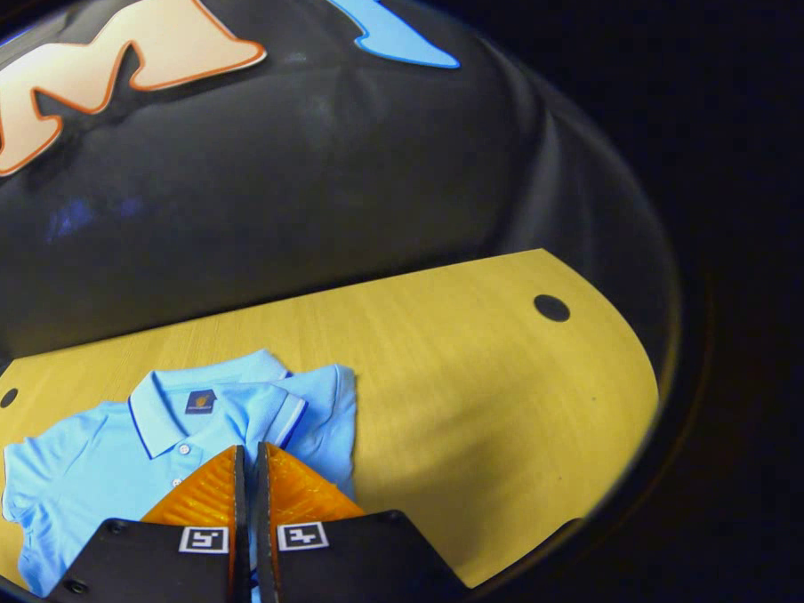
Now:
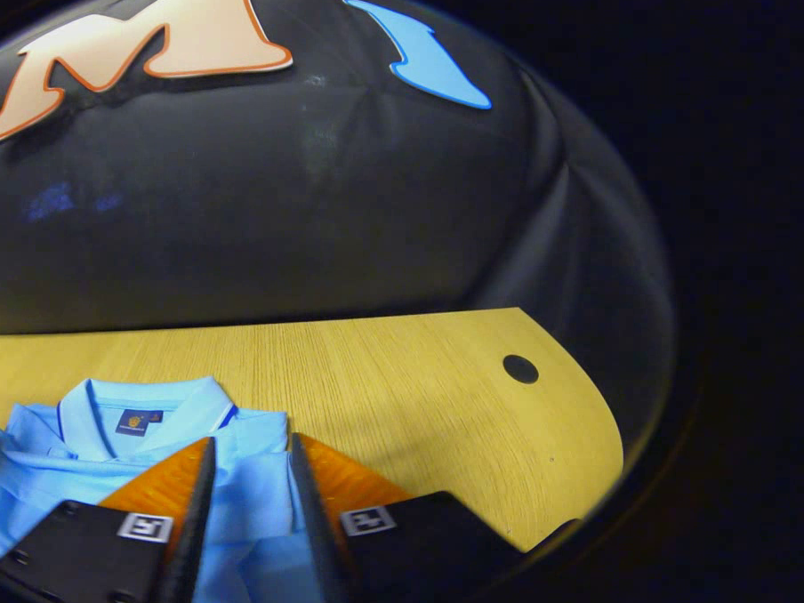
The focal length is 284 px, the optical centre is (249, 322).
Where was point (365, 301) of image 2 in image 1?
[394, 262]
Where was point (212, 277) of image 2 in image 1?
[247, 260]
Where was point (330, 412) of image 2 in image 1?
[375, 368]
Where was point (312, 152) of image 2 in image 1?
[309, 132]
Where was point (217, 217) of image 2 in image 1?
[239, 206]
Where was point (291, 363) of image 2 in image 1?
[335, 328]
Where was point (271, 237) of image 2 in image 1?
[293, 215]
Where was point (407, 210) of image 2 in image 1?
[412, 170]
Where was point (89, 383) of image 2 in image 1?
[153, 375]
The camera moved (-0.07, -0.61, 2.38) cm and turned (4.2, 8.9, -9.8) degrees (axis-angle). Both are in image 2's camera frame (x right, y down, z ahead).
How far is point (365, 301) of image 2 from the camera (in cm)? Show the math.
Same point in image 1: (394, 262)
Lens distortion: too large to triangulate
Depth by eye: about 32.7 cm
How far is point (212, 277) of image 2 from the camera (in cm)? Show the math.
Same point in image 1: (247, 260)
Lens distortion: too large to triangulate
Depth by eye: about 29.8 cm
